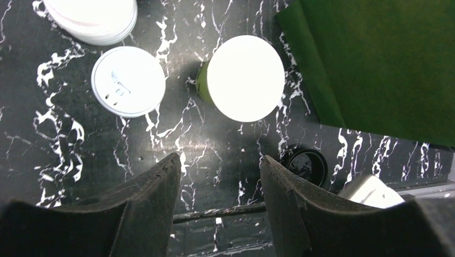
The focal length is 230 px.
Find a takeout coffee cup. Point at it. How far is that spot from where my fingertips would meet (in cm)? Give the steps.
Where the fingertips would meet: pixel (219, 158), depth ≈ 14.9 cm
Takeout coffee cup: pixel (245, 78), depth ≈ 23.8 cm
Ahead = object depth - fingertip depth = 23.8 - 14.9 = 8.9 cm
Right of the fingertips ≈ 2.5 cm
Down from the fingertips ≈ -7.1 cm
Total distance = √(ahead² + right² + down²) = √(8.9² + 2.5² + (-7.1)²) = 11.7 cm
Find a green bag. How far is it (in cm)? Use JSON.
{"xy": [375, 64], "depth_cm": 25.8}
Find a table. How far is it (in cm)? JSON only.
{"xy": [53, 139], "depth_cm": 28.4}
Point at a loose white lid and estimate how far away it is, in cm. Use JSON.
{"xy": [128, 80], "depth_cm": 28.9}
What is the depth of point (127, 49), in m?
0.289
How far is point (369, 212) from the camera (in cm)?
4.1
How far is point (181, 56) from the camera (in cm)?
32.0
